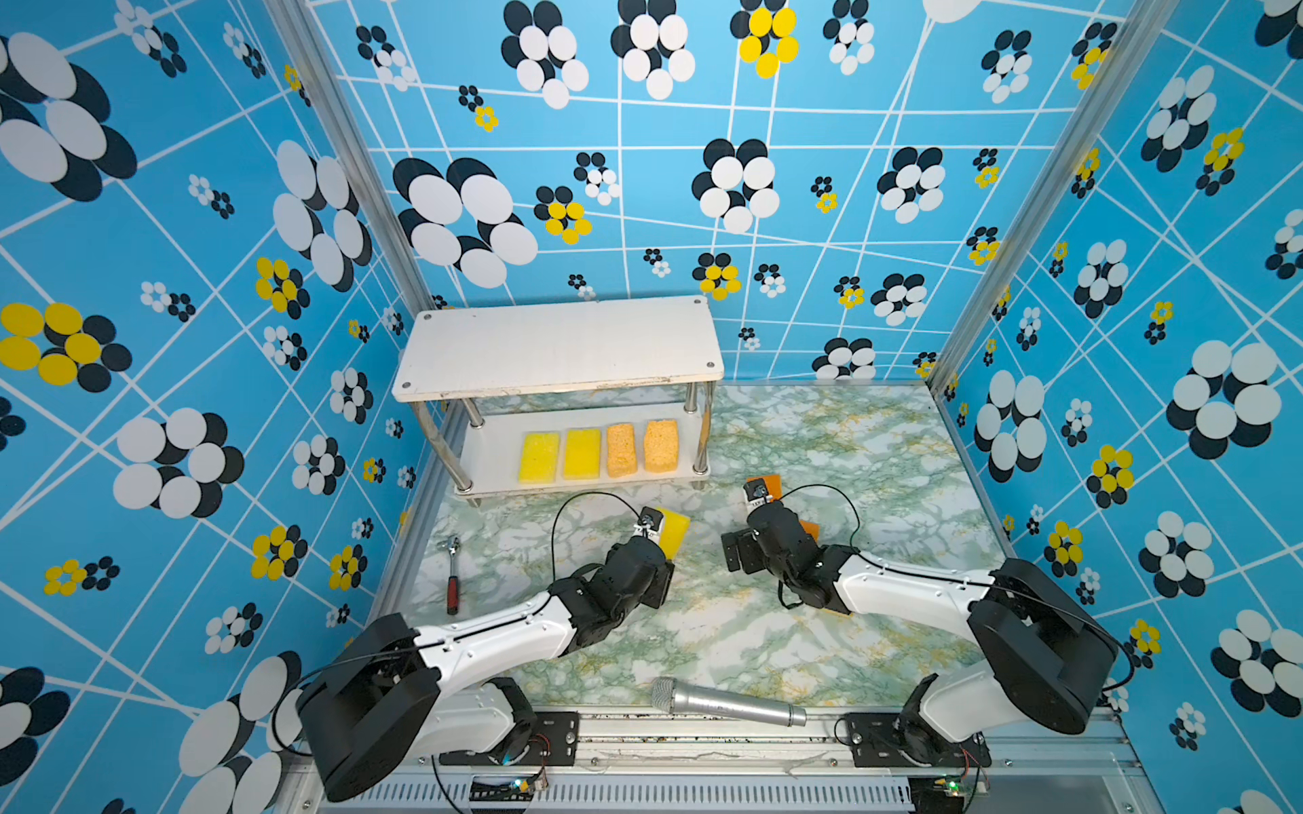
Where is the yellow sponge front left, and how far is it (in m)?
(581, 446), 1.017 m
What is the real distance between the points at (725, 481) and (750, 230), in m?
0.50
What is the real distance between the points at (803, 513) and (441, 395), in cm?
69.9
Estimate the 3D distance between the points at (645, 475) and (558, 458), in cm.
17.9
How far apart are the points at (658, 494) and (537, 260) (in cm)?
53.9
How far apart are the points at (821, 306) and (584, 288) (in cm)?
52.3
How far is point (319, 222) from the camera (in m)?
0.79
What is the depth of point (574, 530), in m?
0.99
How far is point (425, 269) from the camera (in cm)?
103.0
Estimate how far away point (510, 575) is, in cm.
92.5
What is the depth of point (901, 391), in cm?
121.2
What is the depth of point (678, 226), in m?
0.96
